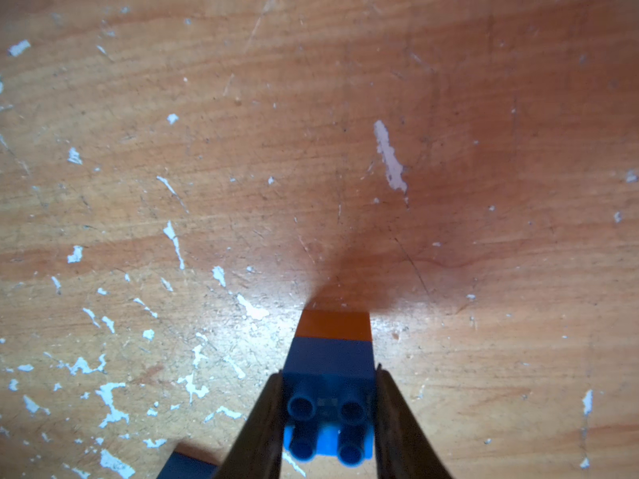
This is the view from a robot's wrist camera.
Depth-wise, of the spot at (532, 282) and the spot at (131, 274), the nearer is the spot at (532, 282).
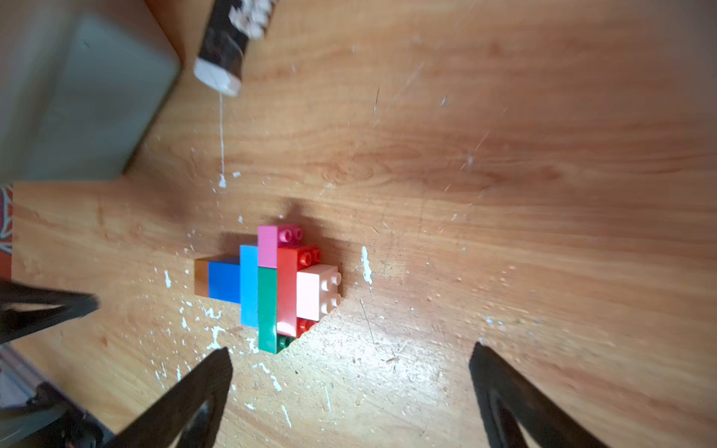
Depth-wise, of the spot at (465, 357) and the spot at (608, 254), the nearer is the spot at (608, 254).
